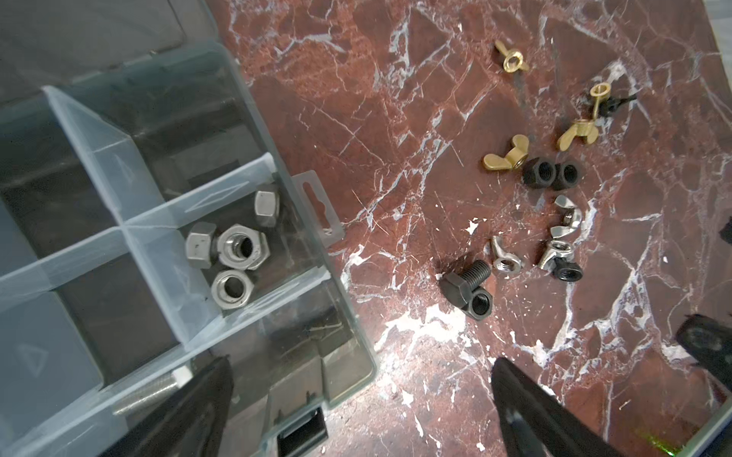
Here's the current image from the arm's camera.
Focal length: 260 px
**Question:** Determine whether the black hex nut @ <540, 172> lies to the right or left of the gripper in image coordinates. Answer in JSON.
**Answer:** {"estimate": "right"}

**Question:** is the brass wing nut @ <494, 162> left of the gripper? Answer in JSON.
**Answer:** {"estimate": false}

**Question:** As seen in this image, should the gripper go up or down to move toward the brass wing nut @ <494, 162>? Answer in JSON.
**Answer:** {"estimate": "up"}

